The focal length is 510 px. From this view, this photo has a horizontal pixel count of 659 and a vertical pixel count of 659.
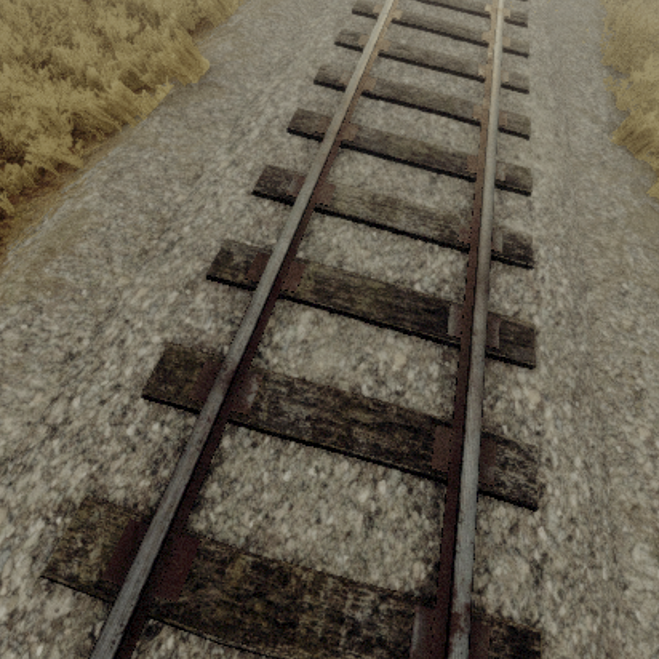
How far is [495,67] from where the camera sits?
18.8ft

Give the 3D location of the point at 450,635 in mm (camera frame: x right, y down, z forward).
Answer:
(579, 1423, 2623)

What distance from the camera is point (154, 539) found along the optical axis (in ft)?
8.82

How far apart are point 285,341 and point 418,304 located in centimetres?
105

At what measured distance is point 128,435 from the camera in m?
3.17

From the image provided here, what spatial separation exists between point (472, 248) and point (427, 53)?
11.1 feet

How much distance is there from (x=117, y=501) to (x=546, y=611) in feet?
7.84

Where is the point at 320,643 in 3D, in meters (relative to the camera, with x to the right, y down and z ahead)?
(-0.03, 1.49, 2.70)

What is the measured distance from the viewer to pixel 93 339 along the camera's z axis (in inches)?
143

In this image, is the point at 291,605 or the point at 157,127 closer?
the point at 291,605

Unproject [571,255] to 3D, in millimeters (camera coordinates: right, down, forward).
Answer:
(2230, -701, 4569)

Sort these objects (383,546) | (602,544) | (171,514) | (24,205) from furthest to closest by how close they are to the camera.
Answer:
(24,205) → (602,544) → (383,546) → (171,514)

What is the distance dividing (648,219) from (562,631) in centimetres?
414

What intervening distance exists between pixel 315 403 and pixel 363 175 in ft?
7.87

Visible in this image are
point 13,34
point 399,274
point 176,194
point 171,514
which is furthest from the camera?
point 13,34

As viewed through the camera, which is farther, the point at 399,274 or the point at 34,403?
the point at 399,274

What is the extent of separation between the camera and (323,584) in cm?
283

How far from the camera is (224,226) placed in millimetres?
4153

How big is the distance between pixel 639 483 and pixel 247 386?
8.87 feet

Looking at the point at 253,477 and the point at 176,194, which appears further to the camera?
the point at 176,194

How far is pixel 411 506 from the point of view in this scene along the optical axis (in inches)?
124

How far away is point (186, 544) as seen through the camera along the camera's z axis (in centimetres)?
285

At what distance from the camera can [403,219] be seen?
436 centimetres
